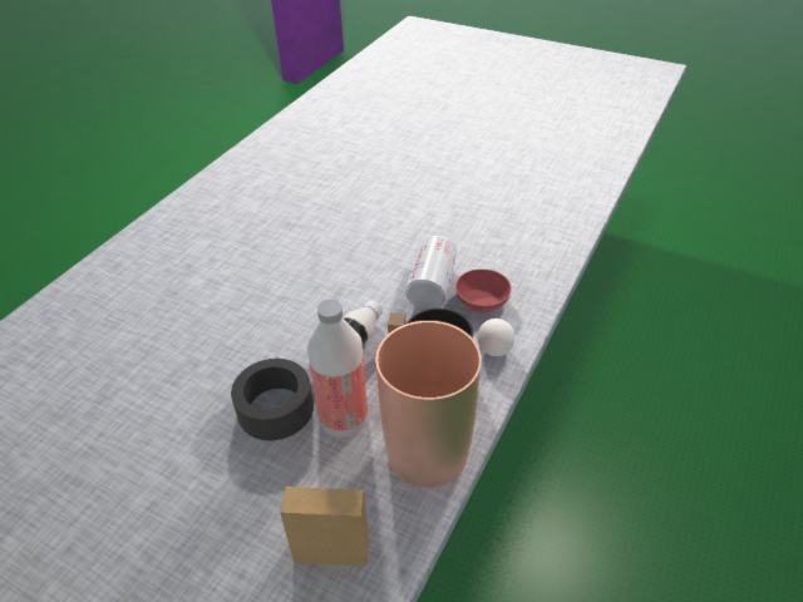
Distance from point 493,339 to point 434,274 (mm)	153
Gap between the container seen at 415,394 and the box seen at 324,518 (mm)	85
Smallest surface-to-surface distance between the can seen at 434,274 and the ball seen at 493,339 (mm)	84
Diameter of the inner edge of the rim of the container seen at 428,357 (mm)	117
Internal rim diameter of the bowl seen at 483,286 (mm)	87
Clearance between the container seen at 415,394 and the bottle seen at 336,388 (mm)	37
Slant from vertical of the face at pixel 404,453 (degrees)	3
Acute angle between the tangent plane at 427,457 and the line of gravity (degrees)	2
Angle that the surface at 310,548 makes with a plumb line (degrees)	0
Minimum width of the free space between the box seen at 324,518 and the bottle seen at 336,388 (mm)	148
